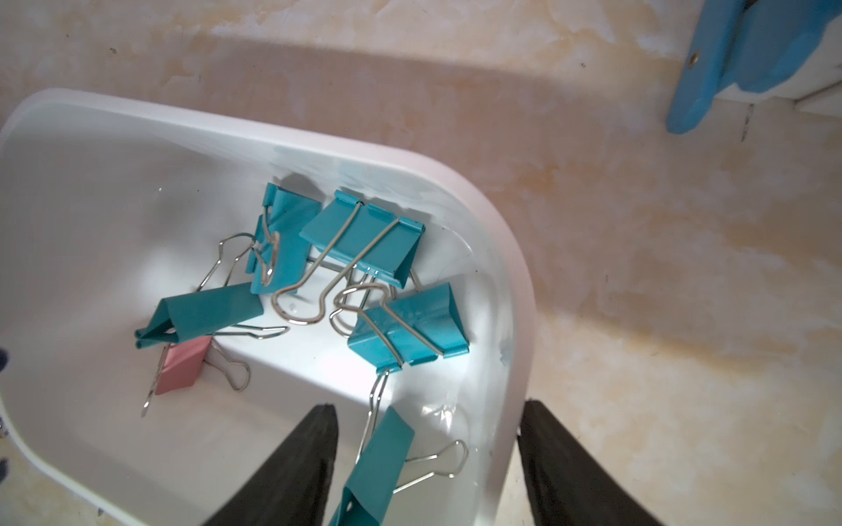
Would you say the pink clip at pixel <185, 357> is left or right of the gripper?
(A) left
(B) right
(A) left
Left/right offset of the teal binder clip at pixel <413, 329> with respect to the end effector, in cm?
0.4 cm left
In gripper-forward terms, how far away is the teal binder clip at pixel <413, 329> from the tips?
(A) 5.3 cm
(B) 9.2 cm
(A) 5.3 cm
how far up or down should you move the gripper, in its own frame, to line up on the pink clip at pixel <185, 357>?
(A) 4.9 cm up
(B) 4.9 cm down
(B) 4.9 cm down
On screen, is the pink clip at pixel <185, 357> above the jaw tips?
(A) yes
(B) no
(A) yes
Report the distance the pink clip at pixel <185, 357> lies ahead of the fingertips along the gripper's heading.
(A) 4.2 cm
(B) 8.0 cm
(B) 8.0 cm
